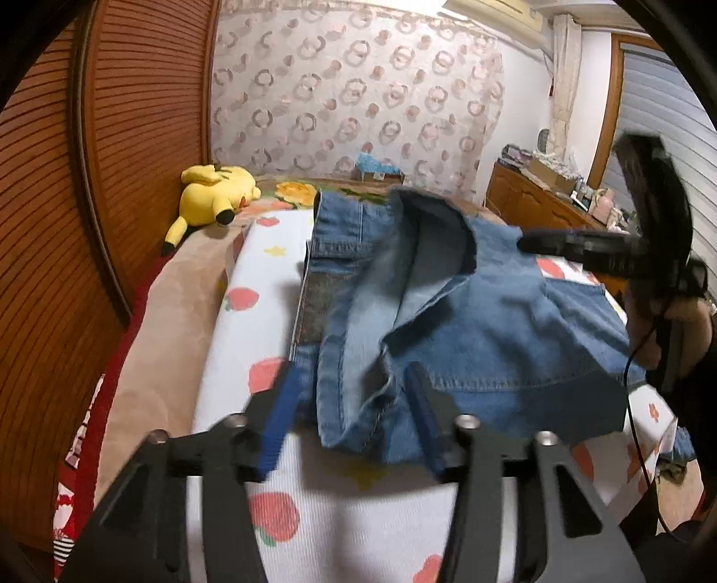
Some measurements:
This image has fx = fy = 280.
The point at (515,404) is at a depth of 16.2cm.
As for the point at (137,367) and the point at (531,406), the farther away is the point at (137,367).
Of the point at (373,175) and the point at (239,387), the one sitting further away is the point at (373,175).
